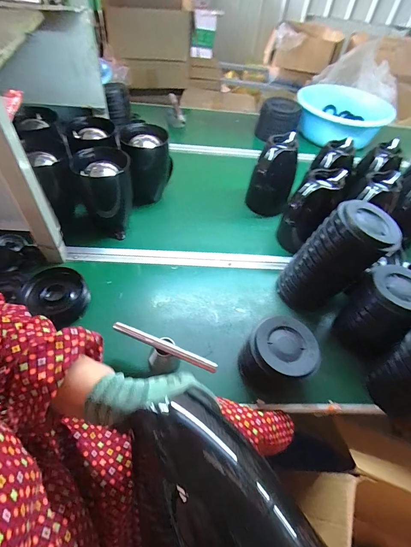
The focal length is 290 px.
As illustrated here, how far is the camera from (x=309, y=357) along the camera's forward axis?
1.624 feet

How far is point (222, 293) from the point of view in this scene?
26.62 inches

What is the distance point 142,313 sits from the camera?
0.63 meters

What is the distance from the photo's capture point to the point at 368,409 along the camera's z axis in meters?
0.54

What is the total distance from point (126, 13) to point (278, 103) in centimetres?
73.9

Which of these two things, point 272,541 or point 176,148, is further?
point 176,148

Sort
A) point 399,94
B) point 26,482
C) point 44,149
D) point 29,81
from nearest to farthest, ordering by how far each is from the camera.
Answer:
point 26,482, point 44,149, point 29,81, point 399,94

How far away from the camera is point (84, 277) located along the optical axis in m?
0.67

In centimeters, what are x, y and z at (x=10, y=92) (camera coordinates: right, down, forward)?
(-32.4, -30.0, 47.7)

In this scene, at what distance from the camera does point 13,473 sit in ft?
0.75

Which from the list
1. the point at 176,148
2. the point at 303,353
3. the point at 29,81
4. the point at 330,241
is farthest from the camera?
the point at 176,148

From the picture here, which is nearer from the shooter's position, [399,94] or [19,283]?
[19,283]

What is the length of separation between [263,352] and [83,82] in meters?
0.91

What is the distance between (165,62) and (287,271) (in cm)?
142.2

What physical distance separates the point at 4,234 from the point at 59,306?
0.798ft

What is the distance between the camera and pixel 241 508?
27.8 centimetres

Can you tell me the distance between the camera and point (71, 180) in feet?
2.13

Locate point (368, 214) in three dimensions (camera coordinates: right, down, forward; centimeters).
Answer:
(30.4, -11.0, 53.7)

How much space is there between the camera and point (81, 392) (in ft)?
0.97

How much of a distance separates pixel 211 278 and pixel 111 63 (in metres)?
1.38

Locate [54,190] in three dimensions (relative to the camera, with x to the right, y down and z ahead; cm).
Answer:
(-35.9, -19.7, 68.3)

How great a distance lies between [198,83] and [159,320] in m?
1.78

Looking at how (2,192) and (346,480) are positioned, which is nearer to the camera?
(346,480)
